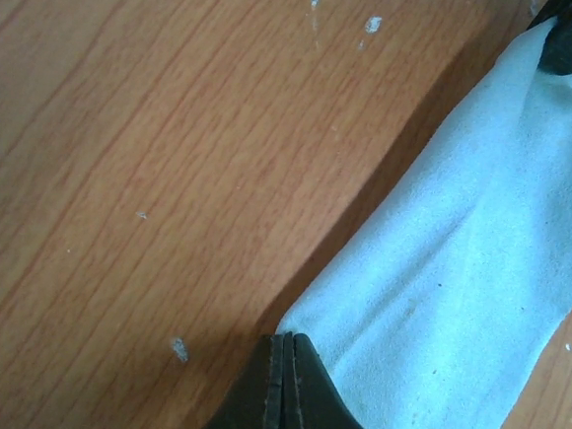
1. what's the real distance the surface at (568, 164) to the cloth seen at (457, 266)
About 0.049 m
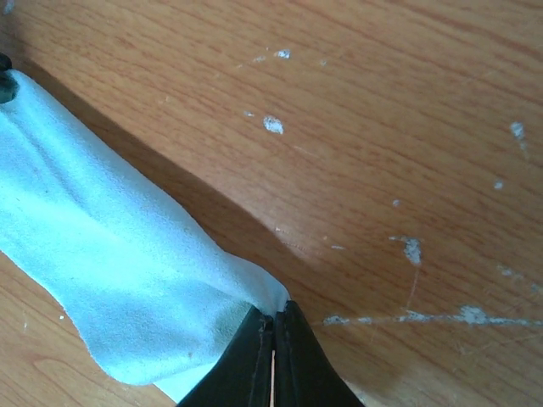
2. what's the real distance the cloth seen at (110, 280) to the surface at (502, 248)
About 0.116 m
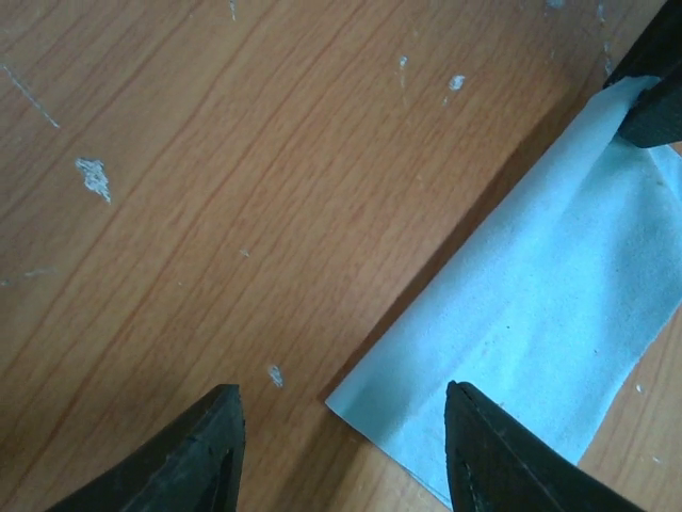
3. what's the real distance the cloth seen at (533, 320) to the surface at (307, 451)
About 0.076 m
